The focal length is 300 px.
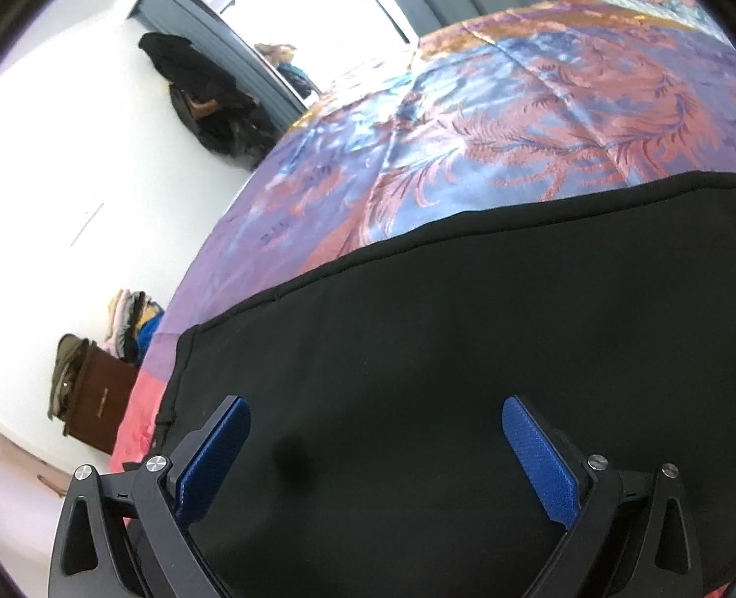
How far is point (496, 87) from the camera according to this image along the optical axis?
0.276 m

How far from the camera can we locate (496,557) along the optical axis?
2.56 inches

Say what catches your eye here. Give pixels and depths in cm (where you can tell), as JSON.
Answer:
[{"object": "black pants", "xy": [451, 355], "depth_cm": 12.1}, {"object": "brown box", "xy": [100, 400]}, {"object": "glossy bedspread", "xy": [549, 110], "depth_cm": 19.8}]

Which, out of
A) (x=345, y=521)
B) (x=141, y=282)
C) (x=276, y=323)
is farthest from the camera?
(x=141, y=282)

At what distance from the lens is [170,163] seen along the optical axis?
70.41 inches

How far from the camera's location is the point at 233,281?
0.337m

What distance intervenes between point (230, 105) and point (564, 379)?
248.3cm

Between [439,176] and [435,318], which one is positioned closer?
[435,318]

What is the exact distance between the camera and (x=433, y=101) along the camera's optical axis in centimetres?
33.5

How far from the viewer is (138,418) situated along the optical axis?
1.052 ft

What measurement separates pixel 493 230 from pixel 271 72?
2749 mm

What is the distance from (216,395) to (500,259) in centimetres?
20.6

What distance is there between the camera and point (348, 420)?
0.125m

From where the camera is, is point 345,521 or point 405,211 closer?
point 345,521

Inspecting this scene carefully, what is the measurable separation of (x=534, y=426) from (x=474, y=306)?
0.064 metres

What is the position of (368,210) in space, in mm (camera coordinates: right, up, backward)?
(0, 75, -249)

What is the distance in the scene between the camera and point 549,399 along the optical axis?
0.307ft

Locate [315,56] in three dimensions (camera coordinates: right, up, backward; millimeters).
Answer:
(-652, 2985, -2778)
